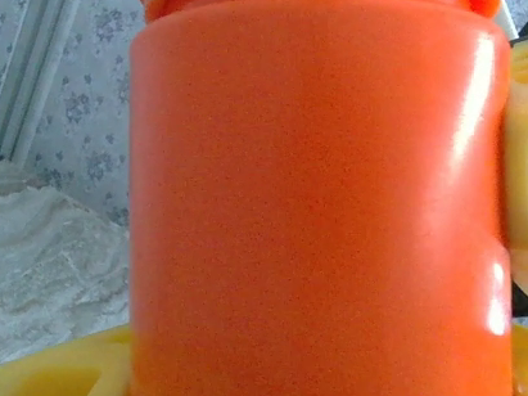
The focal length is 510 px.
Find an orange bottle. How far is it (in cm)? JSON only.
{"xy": [323, 270], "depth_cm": 5.3}
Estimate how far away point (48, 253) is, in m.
0.580
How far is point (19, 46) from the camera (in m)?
0.648
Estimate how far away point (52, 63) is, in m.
0.679
